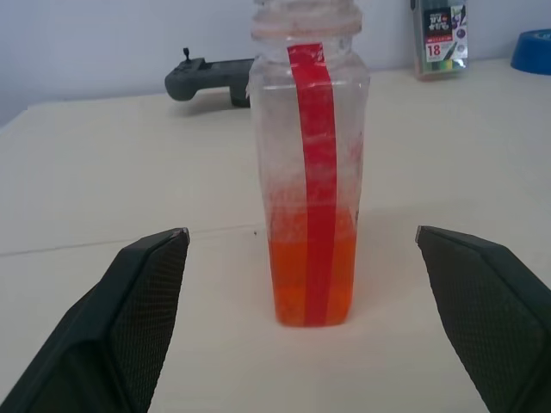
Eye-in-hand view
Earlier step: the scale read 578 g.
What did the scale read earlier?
The scale read 578 g.
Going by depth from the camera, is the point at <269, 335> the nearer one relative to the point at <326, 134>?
nope
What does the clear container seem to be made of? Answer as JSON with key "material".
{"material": "plastic"}
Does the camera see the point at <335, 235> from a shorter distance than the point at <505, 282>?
nope
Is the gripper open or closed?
Open
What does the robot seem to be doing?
Reaching to grasp a bottle
